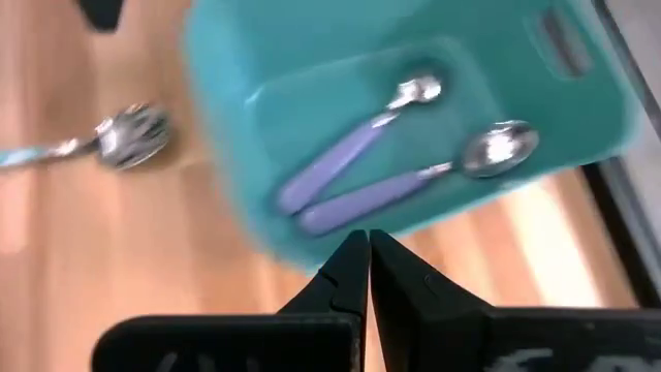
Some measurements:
Question: What's the z-distance of the spot at pixel 295,27 from the camera (millimetres)?
Answer: The z-distance from the camera to the spot at pixel 295,27 is 213mm.

Question: The spot at pixel 86,81 closer than 320mm to the lens?
Answer: Yes

Question: Is the spot at pixel 434,234 at less than 300mm from the camera?
Answer: Yes

